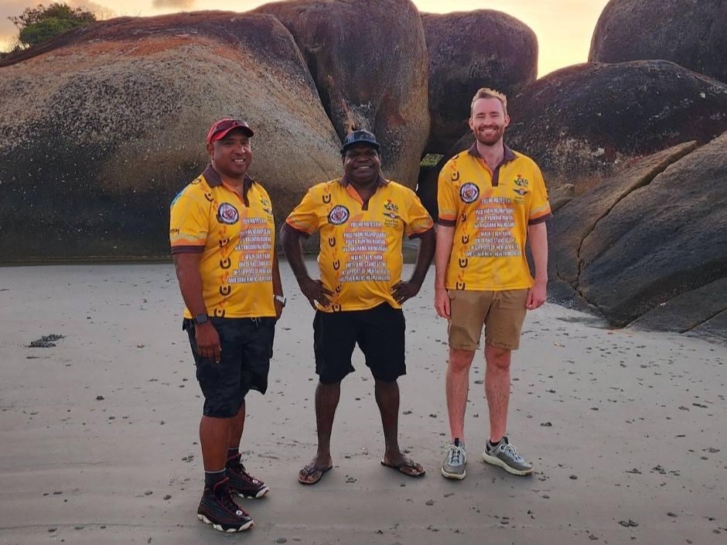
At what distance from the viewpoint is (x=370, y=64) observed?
13906mm

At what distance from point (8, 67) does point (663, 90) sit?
10.3m

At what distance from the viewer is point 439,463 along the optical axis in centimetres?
343

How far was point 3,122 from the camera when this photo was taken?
9.89 meters

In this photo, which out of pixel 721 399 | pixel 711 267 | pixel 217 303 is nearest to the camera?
pixel 217 303

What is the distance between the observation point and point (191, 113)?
32.6ft

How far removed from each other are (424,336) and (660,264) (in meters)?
2.52

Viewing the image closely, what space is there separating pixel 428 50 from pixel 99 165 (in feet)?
28.5

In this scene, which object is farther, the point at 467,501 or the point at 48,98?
the point at 48,98

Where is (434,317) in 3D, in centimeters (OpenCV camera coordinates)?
(59, 37, 616)

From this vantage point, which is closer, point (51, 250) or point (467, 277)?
point (467, 277)

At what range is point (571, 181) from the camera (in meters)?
11.8

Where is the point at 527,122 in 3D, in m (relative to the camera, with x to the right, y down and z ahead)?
(2.89, -2.65, 13.10)

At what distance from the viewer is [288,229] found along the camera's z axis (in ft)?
11.1

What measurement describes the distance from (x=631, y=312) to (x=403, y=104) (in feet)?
29.4

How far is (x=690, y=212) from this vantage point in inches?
273

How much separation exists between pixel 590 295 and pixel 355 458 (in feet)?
13.4

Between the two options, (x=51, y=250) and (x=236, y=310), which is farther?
(x=51, y=250)

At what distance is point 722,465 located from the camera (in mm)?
3334

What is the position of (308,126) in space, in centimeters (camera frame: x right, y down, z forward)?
(-85, -227, 1152)

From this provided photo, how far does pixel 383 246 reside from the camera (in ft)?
10.7

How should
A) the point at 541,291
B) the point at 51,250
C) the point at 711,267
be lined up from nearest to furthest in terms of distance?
1. the point at 541,291
2. the point at 711,267
3. the point at 51,250

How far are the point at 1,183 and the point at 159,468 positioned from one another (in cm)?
765
